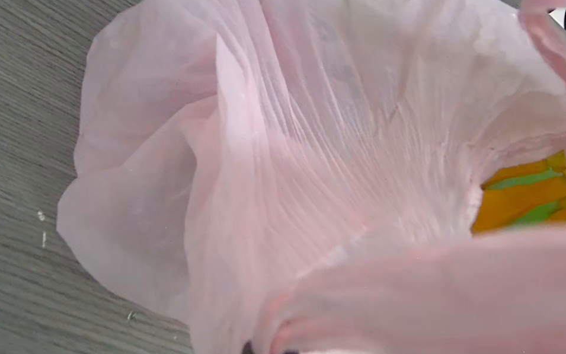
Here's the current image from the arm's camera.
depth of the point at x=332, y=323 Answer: Roughly 9.8 cm
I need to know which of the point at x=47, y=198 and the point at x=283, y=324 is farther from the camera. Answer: The point at x=47, y=198
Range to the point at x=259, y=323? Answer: Roughly 9.5 cm
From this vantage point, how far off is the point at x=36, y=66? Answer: Roughly 21.1 cm
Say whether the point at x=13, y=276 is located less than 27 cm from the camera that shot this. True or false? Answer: True
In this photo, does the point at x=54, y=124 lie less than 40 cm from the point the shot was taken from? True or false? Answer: True
